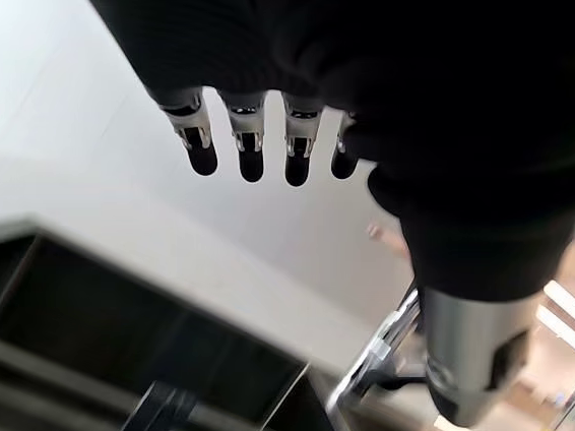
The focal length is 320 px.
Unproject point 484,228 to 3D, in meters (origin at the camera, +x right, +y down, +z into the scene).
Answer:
(0.042, 0.003, 0.066)

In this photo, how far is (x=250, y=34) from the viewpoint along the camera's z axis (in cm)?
6.8

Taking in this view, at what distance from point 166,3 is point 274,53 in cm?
2.2

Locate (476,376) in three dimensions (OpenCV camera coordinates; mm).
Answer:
(94, 80, 147)

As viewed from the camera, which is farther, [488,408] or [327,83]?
[488,408]

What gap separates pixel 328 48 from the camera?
0.186ft

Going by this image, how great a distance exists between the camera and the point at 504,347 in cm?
12.7

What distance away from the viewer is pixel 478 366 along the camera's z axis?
0.456 feet

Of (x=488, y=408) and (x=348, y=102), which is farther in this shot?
(x=488, y=408)

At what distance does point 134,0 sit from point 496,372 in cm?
19.2

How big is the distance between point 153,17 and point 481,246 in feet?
0.286

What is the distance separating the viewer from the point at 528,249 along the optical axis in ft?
0.232

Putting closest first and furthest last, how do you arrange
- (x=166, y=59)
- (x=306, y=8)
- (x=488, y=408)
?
(x=306, y=8), (x=166, y=59), (x=488, y=408)

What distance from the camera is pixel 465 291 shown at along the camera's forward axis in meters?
0.094

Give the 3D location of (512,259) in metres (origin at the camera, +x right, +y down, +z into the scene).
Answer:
(0.055, 0.011, 0.075)

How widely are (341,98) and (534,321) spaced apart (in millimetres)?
123

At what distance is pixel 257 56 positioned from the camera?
76 mm

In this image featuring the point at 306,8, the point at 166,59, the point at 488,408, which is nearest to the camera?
the point at 306,8

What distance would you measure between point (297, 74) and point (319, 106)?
4.30 inches

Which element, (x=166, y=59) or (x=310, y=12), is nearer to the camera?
(x=310, y=12)

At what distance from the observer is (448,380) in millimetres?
162

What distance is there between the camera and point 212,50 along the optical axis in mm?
75
